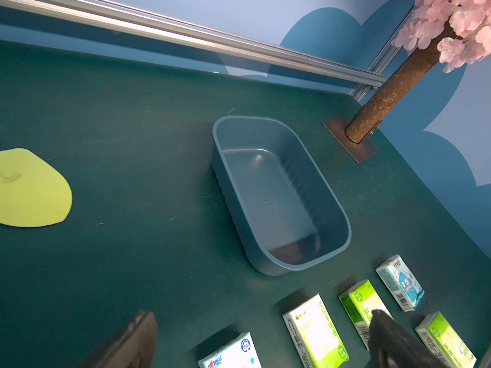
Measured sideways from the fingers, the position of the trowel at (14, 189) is 25.3 cm to the left.
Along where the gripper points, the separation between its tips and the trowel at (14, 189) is 13.5 cm.
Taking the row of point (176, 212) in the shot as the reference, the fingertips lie below it.
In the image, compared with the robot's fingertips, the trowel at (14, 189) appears higher.
